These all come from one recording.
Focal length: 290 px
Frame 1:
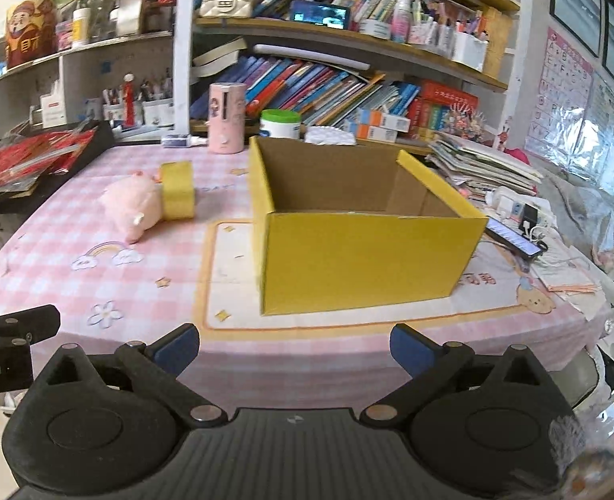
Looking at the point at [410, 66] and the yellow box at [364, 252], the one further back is the point at [410, 66].
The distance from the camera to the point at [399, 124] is 75.8 centimetres.
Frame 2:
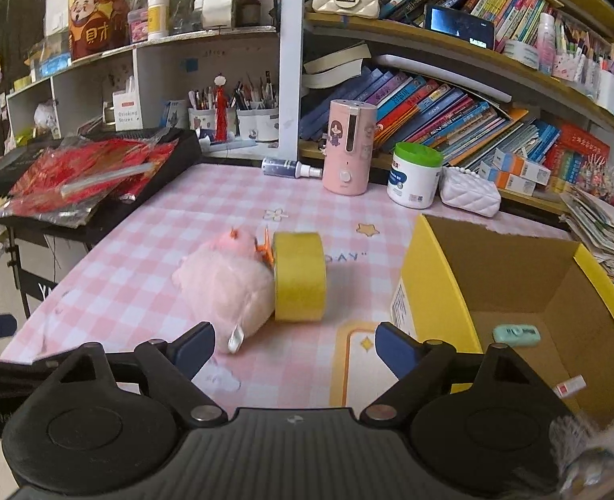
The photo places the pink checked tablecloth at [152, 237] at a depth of 38.7 centimetres.
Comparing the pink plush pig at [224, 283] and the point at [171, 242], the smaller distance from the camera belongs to the pink plush pig at [224, 283].
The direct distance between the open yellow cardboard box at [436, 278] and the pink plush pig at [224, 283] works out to 16.1 centimetres.
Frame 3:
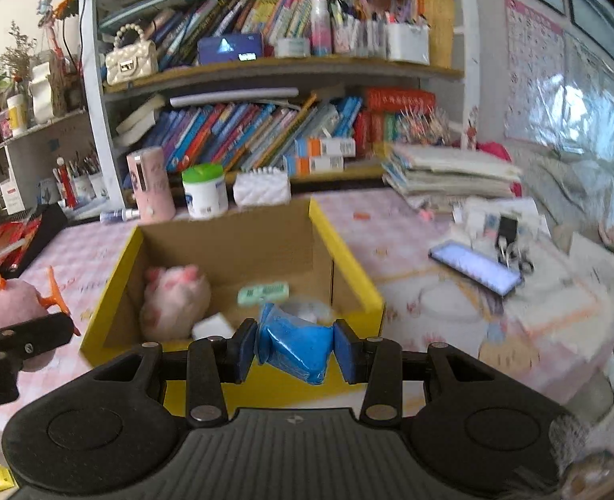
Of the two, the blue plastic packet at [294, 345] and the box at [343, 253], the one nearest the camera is the blue plastic packet.
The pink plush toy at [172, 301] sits 30.0 centimetres from the camera.
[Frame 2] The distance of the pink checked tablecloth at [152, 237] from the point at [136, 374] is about 36.2 centimetres.
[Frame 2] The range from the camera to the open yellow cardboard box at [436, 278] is 20.2 centimetres.
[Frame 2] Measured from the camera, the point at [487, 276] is 28.0 centimetres away.
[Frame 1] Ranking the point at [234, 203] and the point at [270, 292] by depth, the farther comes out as the point at [234, 203].
